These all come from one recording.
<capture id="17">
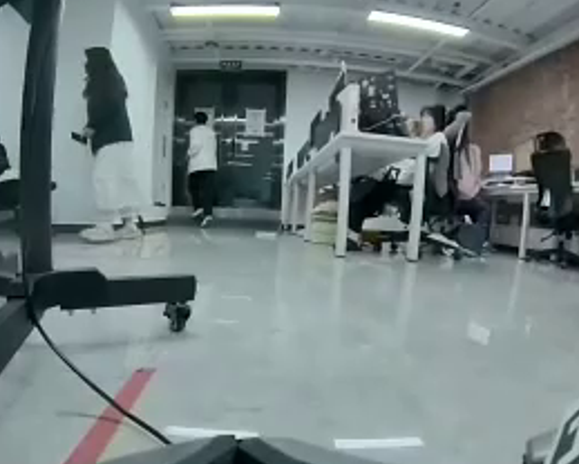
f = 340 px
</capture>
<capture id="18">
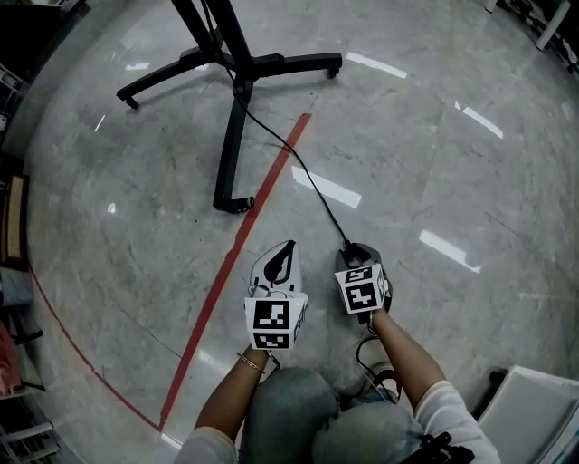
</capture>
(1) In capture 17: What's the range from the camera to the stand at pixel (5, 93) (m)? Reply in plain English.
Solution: The stand at pixel (5, 93) appears at a camera distance of 2.63 metres.
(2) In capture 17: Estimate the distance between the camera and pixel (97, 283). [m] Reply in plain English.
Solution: From the lens, pixel (97, 283) is about 0.51 metres away.
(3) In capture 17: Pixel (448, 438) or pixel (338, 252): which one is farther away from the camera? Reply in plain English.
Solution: Checking pixel (448, 438) against pixel (338, 252), the farther from the camera turns out to be pixel (338, 252).
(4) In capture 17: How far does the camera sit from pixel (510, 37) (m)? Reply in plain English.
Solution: The scene depth at pixel (510, 37) is 4.02 metres.
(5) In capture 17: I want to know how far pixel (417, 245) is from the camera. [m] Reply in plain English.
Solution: By my estimate, pixel (417, 245) is 2.24 metres from the camera.
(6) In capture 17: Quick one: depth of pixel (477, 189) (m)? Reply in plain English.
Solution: Seen from the camera, pixel (477, 189) lies at a depth of 2.59 metres.
